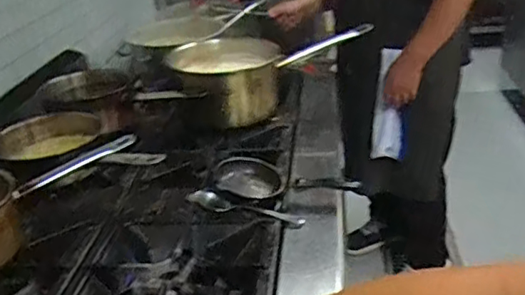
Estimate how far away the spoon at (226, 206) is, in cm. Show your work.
Opposite edges: (188, 194), (301, 226)
Physical size across the view ≈ 20.0 cm
Apparent size = √((301 - 188)² + (226 - 194)²) = 117 px
Focal length ≈ 560 px
Depth = focal length · physical size / apparent size = 560 · 20.0 / 117 = 95.7 cm
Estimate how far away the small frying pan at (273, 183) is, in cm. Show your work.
Opposite edges: (224, 159), (357, 190)
Physical size across the view ≈ 24.0 cm
Apparent size = √((357 - 224)² + (190 - 159)²) = 137 px
Depth = focal length · physical size / apparent size = 560 · 24.0 / 137 = 98.1 cm
